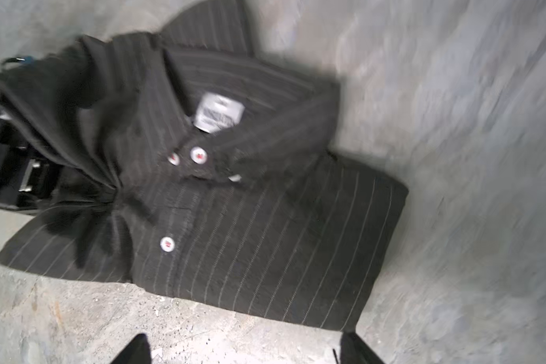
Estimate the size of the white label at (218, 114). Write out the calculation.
Physical span ≈ 3.1 cm
Edges: (212, 132), (224, 97)
Span in pixels = √((224 − 212)² + (132 − 97)²) = 37 px
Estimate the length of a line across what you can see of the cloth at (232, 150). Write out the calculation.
Physical span ≈ 30.9 cm
Edges: (0, 106), (400, 183)
Span in pixels = √((400 − 0)² + (183 − 106)²) = 407 px
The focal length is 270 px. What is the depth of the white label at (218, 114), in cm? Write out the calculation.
Depth = focal length × physical span / span in pixels = 270 × 3.1 / 37 = 22.6 cm
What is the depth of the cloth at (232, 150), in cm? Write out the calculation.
Depth = focal length × physical span / span in pixels = 270 × 30.9 / 407 = 20.5 cm
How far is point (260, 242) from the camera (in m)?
0.19
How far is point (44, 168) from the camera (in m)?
0.24
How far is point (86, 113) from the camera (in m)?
0.26
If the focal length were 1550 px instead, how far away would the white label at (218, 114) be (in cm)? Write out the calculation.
Depth = focal length × physical span / span in pixels = 1550 × 3.1 / 37 = 129.9 cm
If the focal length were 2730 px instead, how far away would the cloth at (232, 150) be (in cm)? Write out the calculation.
Depth = focal length × physical span / span in pixels = 2730 × 30.9 / 407 = 207.3 cm
